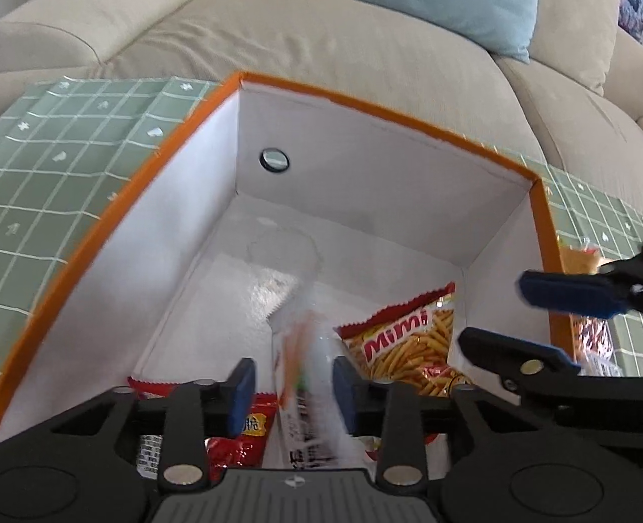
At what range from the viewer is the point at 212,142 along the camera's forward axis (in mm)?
215

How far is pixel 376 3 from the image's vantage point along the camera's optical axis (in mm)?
708

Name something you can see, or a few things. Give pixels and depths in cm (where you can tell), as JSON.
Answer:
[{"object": "chip bag", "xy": [413, 344], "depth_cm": 17.5}, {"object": "box", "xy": [393, 183], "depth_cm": 25.8}, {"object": "red packet", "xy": [243, 437]}, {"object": "green checked cloth", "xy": [17, 203], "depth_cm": 25.7}, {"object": "clear packet", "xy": [305, 379]}]

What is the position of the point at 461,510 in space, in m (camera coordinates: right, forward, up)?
(0.023, 0.047, -0.039)

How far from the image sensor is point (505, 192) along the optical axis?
0.232 meters

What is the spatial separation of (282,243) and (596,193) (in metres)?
0.503

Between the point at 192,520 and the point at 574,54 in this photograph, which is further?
the point at 574,54

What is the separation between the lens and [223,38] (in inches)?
19.08

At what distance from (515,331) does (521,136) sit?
43.7 cm

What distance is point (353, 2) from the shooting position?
697 mm

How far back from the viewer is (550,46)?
2.439 ft

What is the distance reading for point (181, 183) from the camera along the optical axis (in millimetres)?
192

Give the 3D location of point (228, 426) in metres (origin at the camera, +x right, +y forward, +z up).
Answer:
(-0.025, 0.094, -0.046)

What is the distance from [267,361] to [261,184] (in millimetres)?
140

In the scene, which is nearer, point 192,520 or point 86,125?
point 192,520

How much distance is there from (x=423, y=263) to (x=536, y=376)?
0.660 feet

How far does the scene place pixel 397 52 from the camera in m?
0.548

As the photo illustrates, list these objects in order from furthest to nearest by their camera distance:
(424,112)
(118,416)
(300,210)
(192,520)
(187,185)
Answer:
(424,112), (300,210), (187,185), (118,416), (192,520)
